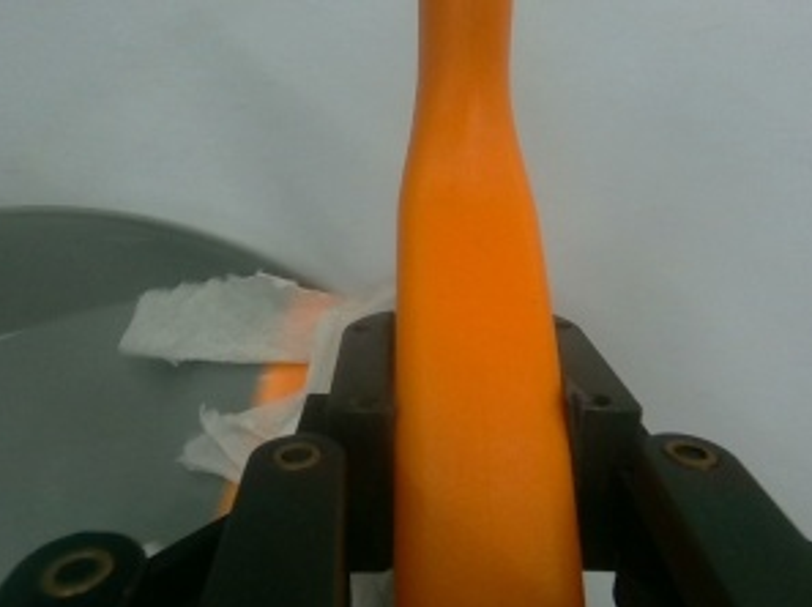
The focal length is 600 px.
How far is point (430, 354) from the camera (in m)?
0.084
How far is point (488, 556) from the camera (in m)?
0.070
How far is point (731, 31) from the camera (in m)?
0.199
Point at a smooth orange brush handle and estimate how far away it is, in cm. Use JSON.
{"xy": [488, 556], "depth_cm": 7.0}
